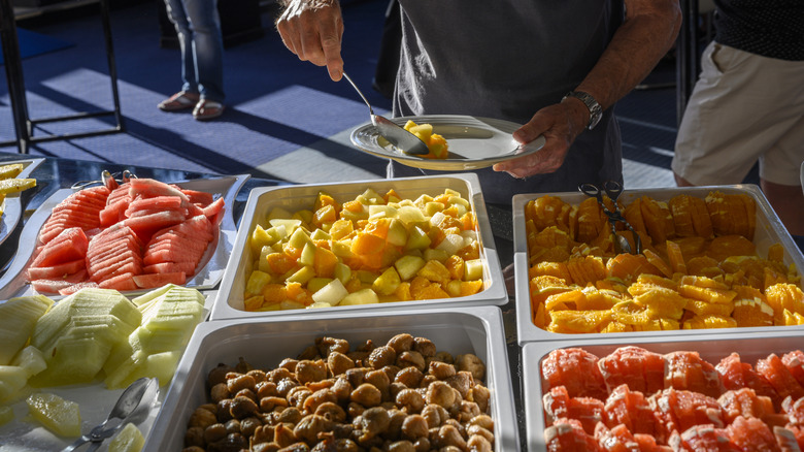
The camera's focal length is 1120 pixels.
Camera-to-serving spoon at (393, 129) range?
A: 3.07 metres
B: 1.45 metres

B

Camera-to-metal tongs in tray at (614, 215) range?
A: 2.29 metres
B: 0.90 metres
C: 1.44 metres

C

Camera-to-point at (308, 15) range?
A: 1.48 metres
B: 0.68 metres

A

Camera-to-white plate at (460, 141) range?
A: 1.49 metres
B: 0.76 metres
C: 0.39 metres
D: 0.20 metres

A

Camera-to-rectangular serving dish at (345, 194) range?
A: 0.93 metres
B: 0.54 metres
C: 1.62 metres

C

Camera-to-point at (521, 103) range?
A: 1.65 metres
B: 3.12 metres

A

